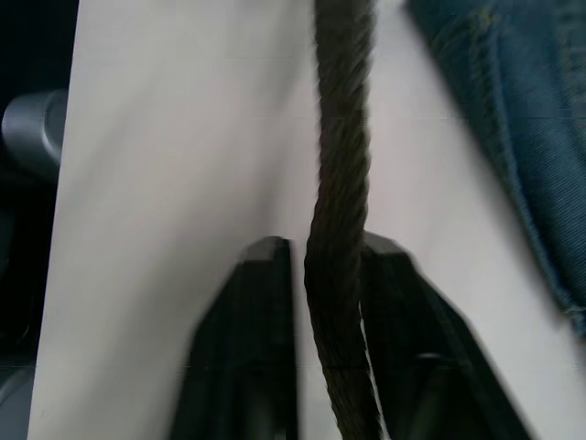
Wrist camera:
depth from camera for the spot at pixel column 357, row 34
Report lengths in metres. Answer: Measured from the camera, the spot at pixel column 357, row 34 is 0.070 m away.
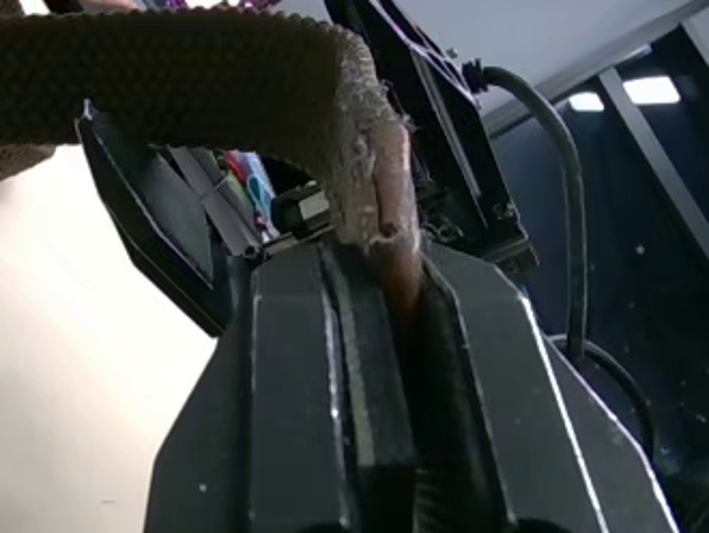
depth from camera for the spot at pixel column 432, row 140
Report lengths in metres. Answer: Measured from the camera, the spot at pixel column 432, row 140 is 0.247 m away.
